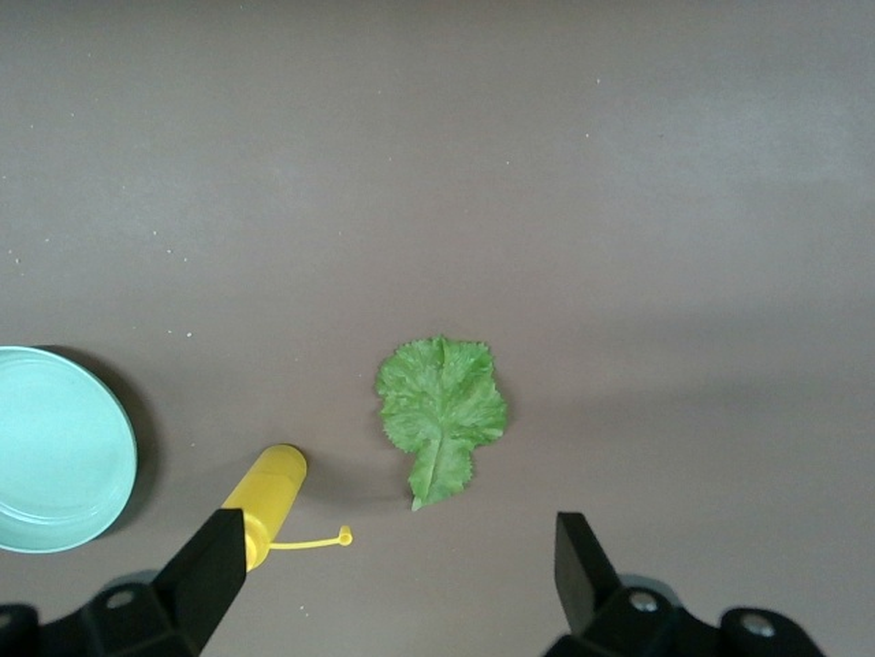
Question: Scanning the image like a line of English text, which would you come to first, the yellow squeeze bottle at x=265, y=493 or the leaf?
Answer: The yellow squeeze bottle.

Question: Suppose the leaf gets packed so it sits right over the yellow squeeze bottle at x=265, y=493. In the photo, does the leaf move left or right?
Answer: Left.

